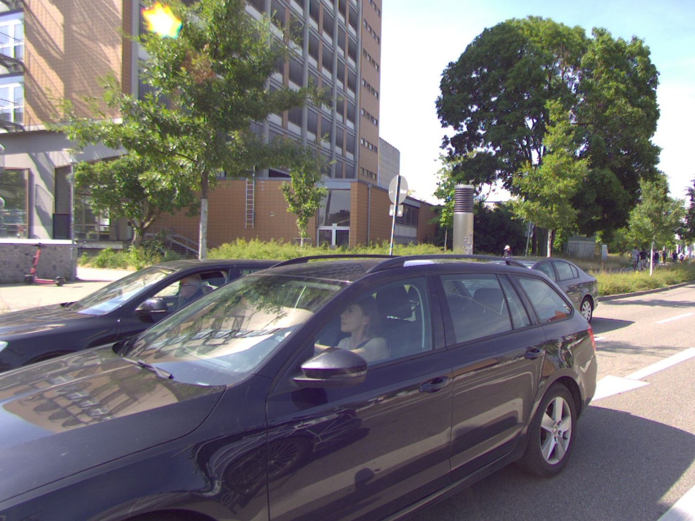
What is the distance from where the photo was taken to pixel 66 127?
24.1ft

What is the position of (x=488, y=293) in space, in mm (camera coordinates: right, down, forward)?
(1032, 234, 3455)

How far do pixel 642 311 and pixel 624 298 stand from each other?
4362mm

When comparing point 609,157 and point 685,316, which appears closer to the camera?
point 685,316

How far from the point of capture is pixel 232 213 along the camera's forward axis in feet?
96.3

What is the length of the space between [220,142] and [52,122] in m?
2.41

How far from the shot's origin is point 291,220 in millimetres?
28281

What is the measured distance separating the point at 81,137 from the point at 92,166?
1989cm

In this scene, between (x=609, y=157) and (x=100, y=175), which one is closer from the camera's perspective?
(x=100, y=175)

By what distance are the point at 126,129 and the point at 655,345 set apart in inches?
361

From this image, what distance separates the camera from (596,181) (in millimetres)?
31020

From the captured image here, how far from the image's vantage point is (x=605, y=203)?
116 ft

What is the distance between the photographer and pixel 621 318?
35.4 feet

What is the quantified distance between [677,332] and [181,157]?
9.62 meters

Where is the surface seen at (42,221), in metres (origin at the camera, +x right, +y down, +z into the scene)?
(-18.07, -2.24, 29.60)

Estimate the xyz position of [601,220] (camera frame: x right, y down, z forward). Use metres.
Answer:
(20.41, -3.13, 37.35)

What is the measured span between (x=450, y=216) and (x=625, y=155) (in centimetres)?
1436

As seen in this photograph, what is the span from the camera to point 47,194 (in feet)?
96.6

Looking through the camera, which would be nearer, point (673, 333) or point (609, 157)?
point (673, 333)

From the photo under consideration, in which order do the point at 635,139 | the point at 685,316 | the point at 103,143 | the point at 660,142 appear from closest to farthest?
the point at 103,143
the point at 685,316
the point at 635,139
the point at 660,142

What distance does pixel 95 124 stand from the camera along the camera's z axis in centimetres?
758

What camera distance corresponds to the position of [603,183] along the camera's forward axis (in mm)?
30506

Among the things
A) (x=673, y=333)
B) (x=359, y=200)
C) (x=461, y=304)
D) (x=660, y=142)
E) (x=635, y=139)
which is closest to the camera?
(x=461, y=304)
